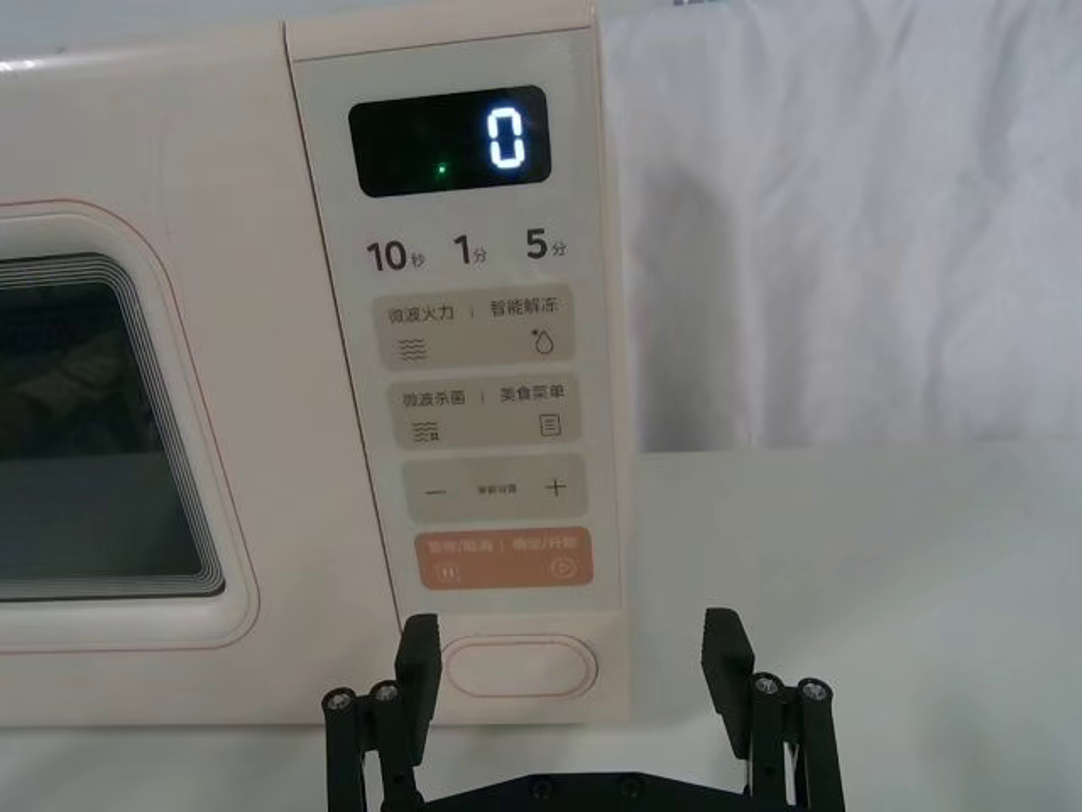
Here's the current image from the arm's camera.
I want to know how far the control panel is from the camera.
195 mm

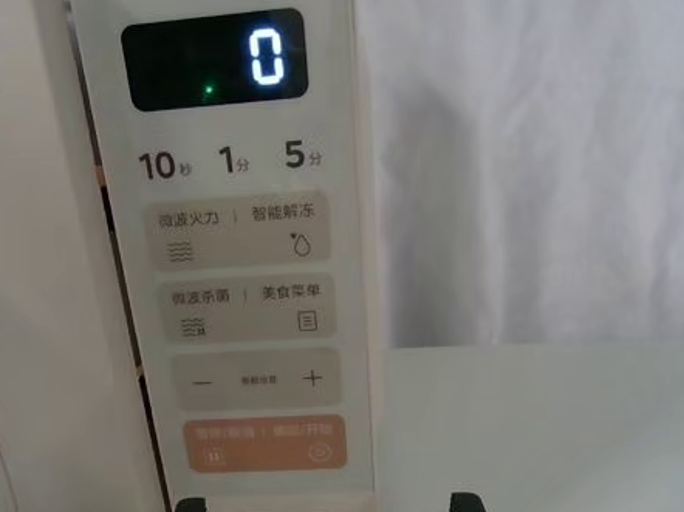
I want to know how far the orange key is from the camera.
222 mm

